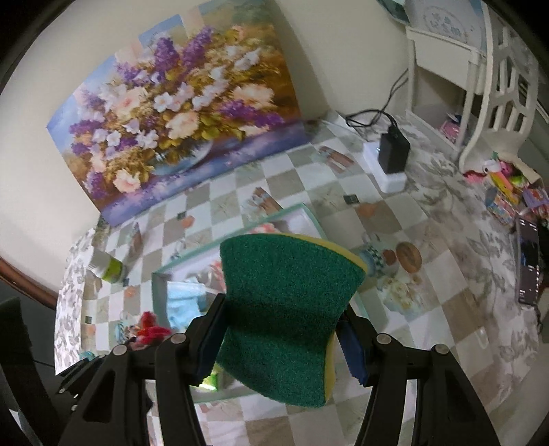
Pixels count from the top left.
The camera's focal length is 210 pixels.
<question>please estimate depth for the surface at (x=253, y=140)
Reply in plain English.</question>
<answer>Approximately 419 millimetres.</answer>
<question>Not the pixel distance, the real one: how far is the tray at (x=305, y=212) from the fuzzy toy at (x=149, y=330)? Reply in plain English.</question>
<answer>Close to 269 millimetres.</answer>
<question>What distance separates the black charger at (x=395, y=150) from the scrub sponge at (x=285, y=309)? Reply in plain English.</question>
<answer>Roughly 303 millimetres.</answer>
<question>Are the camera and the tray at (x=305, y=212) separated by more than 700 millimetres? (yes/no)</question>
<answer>No</answer>
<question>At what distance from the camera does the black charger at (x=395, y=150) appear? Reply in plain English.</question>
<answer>Depth: 268 millimetres.</answer>
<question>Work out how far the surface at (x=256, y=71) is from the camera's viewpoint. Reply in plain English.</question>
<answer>Maybe 313 millimetres.</answer>
